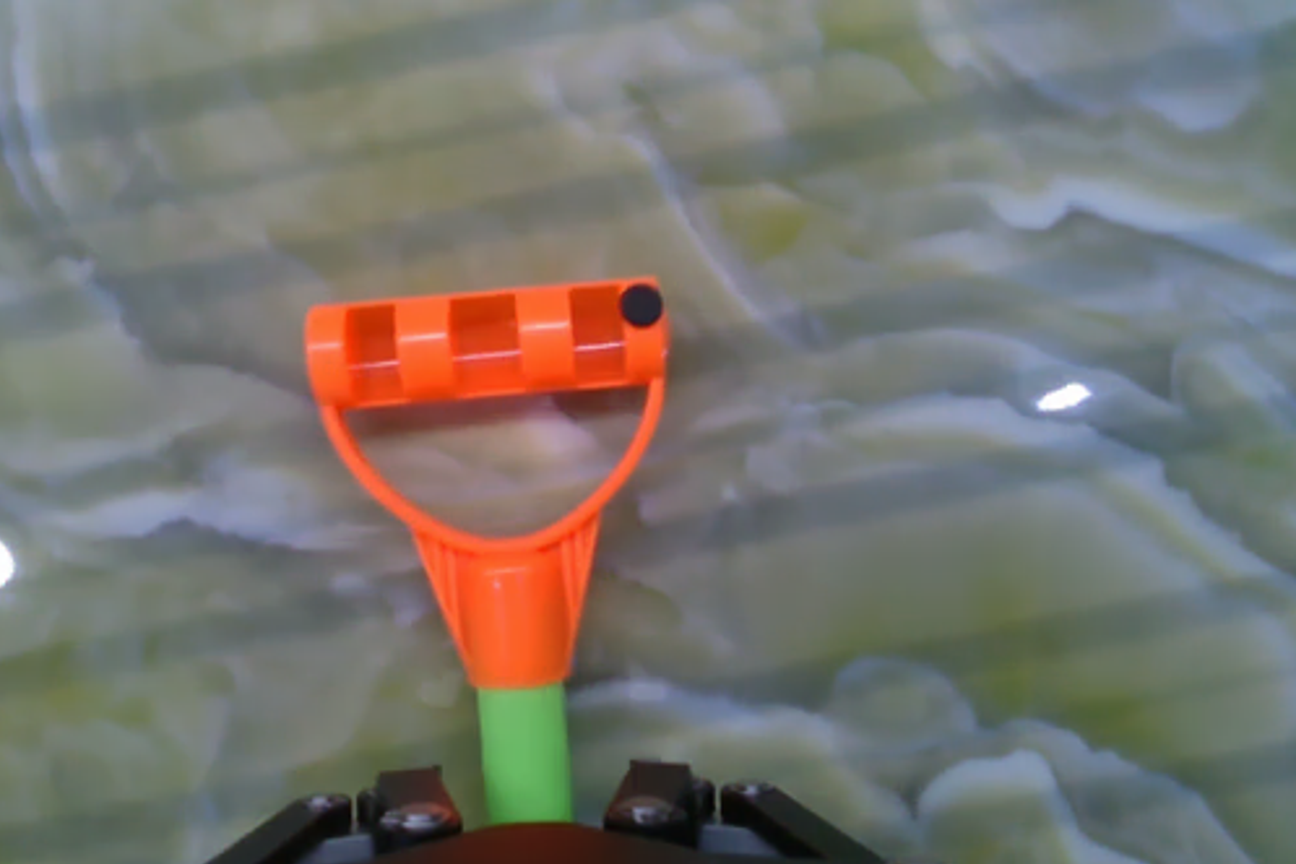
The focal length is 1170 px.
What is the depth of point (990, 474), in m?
0.267
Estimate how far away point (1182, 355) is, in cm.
26.4
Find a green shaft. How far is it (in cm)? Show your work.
Position in the image: (521, 714)
Opposite edges: (482, 759), (567, 752)
Size in the image = sqrt((567 - 482)^2 + (759 - 752)^2) = 85 px
True size: about 1.8 cm
Depth = focal length * true size / size in the image = 1170 * 1.8 / 85 = 24.8 cm
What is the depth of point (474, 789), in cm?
27.6
